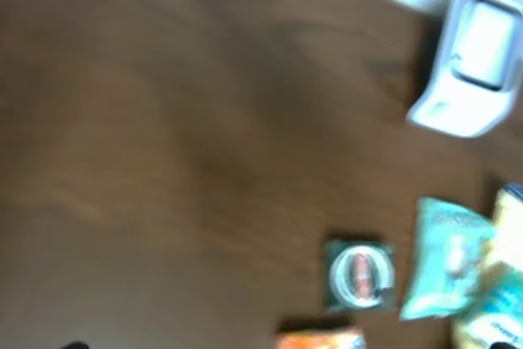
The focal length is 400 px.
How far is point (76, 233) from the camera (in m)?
0.34
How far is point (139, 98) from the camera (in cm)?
37.0
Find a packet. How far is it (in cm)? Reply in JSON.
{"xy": [453, 229], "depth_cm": 39.4}
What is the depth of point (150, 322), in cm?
33.7
